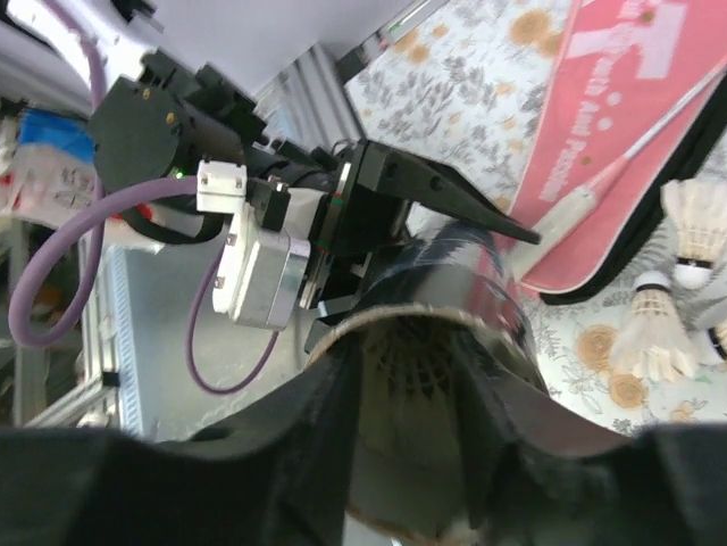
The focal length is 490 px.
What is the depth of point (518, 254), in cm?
43.6
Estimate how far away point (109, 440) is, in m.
0.034
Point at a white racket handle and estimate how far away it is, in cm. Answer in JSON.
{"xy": [576, 205], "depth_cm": 42.6}
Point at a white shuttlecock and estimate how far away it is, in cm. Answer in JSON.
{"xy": [707, 207], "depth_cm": 36.7}
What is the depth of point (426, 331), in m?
0.173
